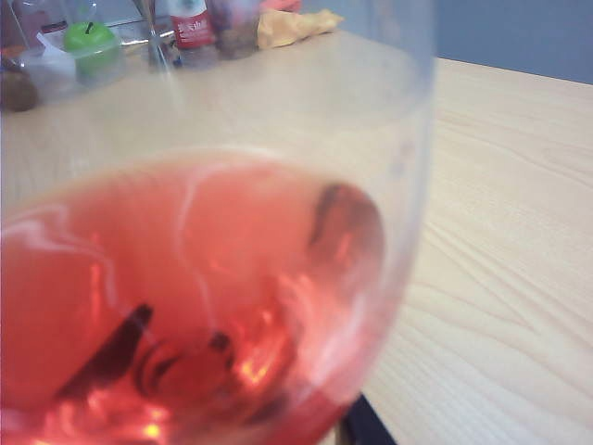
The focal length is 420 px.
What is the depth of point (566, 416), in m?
0.170
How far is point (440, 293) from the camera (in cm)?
23.7
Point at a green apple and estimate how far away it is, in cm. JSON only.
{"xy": [91, 42], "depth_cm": 67.2}
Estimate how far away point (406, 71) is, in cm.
64.5
